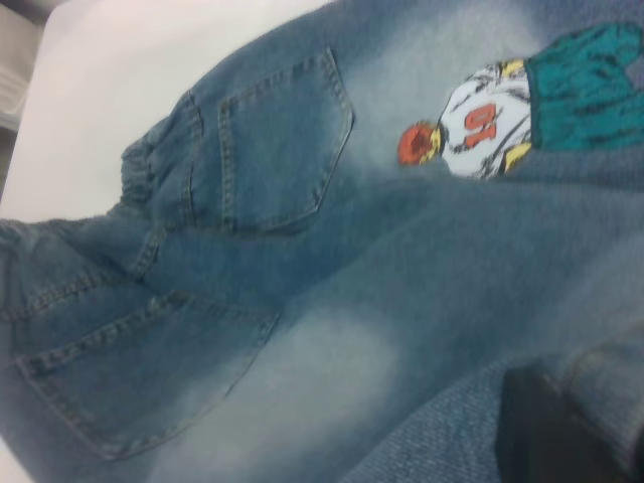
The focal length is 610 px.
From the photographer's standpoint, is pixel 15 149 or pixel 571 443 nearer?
pixel 571 443

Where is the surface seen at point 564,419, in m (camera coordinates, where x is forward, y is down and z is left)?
(0.102, 0.029, -0.041)

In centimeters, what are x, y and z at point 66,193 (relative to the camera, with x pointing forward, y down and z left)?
(73.5, -6.3, 29.7)

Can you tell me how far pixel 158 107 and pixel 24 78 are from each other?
18.66 inches

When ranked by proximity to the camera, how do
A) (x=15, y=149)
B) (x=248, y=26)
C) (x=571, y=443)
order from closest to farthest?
(x=571, y=443) < (x=248, y=26) < (x=15, y=149)

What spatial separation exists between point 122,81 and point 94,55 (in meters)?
0.10

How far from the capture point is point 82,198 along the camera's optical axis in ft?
2.31

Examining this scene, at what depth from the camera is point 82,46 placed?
0.81m

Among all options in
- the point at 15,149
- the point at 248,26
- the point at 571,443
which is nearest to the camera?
the point at 571,443

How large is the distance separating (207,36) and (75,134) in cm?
25.5

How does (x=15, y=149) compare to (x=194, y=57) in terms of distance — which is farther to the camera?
(x=15, y=149)

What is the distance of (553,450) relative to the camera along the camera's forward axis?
93 millimetres

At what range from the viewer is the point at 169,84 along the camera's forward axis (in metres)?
0.63

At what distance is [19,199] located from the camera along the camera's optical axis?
0.83 metres

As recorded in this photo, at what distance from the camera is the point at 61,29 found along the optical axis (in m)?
0.87

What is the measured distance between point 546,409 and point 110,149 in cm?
65.2

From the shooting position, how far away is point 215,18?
23.57 inches

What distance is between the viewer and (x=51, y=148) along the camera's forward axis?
79.8 cm

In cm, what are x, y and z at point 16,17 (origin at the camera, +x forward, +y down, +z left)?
(98.4, -36.6, 47.8)

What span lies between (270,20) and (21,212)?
0.47 metres

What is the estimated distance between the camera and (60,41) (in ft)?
2.83

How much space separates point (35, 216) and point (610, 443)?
0.79 metres
